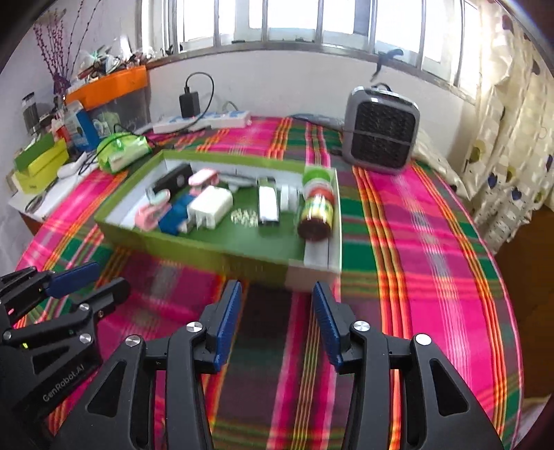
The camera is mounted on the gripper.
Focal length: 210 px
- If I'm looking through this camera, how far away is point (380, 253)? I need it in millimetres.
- approx. 192mm
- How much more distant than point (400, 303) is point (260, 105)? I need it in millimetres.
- approx. 350mm
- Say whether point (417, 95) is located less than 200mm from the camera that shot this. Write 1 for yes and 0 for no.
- 0
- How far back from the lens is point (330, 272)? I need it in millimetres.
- approx. 140mm
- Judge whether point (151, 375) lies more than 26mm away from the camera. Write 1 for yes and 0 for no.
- 1
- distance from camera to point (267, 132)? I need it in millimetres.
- approx. 416mm
